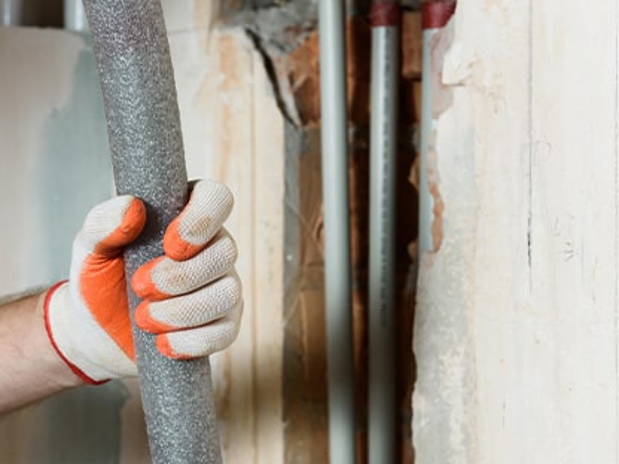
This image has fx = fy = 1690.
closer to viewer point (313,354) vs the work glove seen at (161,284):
work glove seen at (161,284)
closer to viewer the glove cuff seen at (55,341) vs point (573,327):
point (573,327)
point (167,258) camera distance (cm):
102.2
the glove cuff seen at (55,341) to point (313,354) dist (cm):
23.0
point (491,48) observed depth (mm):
1070
